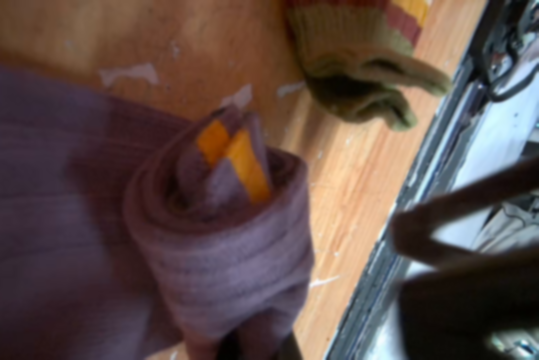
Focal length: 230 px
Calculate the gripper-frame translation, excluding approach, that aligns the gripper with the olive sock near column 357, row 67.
Right by 32 millimetres; up by 89 millimetres.
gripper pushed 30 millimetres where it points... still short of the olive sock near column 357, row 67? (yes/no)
No.
